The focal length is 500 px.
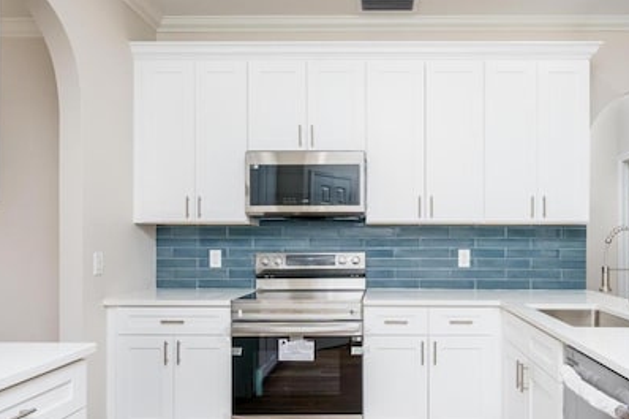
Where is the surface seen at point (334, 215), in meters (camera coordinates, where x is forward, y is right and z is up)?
(3.22, 0.14, -0.04)

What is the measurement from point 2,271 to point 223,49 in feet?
6.09

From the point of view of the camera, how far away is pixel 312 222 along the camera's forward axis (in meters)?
3.43

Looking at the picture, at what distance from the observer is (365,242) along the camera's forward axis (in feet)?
11.1

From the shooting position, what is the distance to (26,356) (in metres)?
1.56

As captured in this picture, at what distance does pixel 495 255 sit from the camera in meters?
3.30

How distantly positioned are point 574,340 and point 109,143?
263cm

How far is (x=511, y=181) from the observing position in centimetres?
304

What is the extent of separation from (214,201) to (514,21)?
233 centimetres

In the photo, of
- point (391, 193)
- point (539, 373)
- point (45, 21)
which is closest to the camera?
point (539, 373)

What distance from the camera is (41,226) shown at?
322cm

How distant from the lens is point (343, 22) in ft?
11.3

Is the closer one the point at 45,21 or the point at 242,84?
the point at 45,21

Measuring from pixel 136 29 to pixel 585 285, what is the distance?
343 cm

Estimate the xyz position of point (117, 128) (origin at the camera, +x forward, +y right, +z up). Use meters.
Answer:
(3.15, -1.14, 0.47)

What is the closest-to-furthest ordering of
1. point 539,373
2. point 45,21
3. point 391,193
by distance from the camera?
1. point 539,373
2. point 45,21
3. point 391,193

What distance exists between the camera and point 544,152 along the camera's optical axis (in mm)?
3022

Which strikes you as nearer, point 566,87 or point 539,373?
point 539,373

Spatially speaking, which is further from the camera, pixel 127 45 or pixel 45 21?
pixel 127 45

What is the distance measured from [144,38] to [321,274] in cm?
196

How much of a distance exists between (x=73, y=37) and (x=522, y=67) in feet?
8.29

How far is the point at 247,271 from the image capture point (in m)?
3.49

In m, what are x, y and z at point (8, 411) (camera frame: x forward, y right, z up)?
(1.36, -0.78, -0.52)
